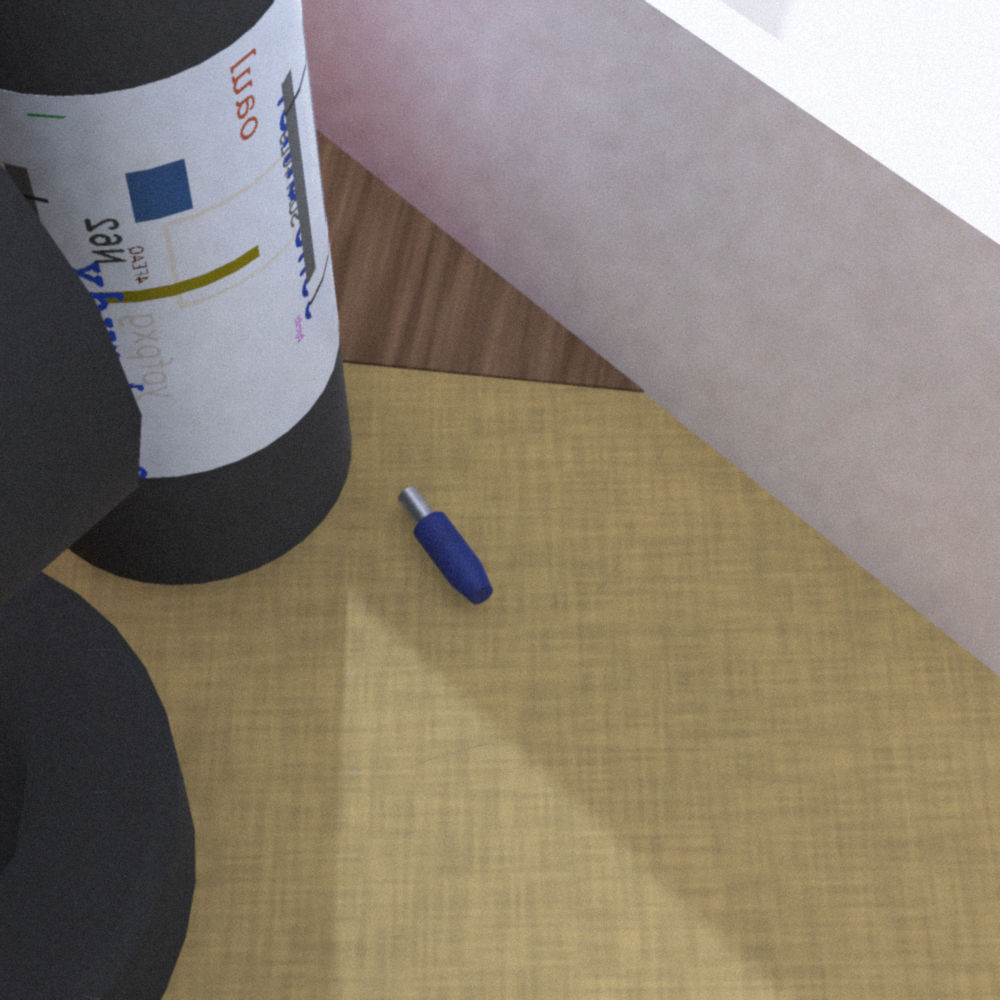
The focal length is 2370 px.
Prompt: Is the point at (259, 11) nearer to the camera than the point at (993, 577), or the other way round?
Response: The point at (259, 11)

Prompt: Distance of the point at (149, 425) from the lens (millimetres)?
Response: About 492 millimetres

Prompt: Which is nearer to the camera, would you say: the point at (235, 100) or the point at (126, 527)?
Response: The point at (235, 100)

Prompt: What's the depth to the plug @ (446, 547) (millimetres)?
Response: About 533 millimetres

Prompt: Report the depth value at the point at (742, 71). [millimetres]
Response: About 465 millimetres

Prompt: How far does the camera sit from the point at (392, 877) (millimetres)?
Response: About 493 millimetres

